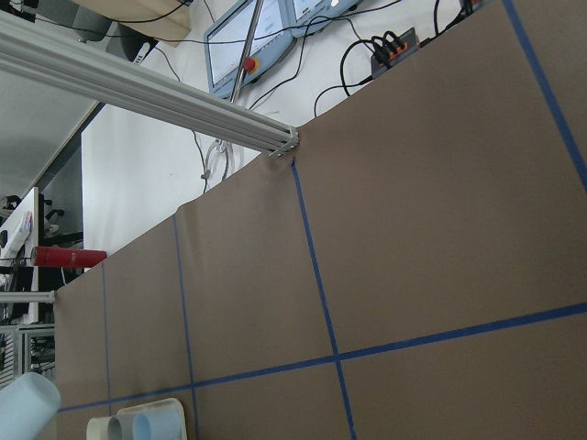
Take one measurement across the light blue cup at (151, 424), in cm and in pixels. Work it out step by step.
Real size ≈ 9.8 cm
Endpoints: (133, 424), (181, 424)
Size in the image = 181 - 133 = 48 px
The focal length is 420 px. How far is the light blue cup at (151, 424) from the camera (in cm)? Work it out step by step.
Distance = focal length * real size / size in the image = 420 * 9.8 / 48 = 85.8 cm
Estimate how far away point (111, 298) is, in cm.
120.7
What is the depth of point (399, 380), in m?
0.58
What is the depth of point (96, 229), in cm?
157.7
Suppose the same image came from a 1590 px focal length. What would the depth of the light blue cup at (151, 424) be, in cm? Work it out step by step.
Distance = focal length * real size / size in the image = 1590 * 9.8 / 48 = 324.6 cm
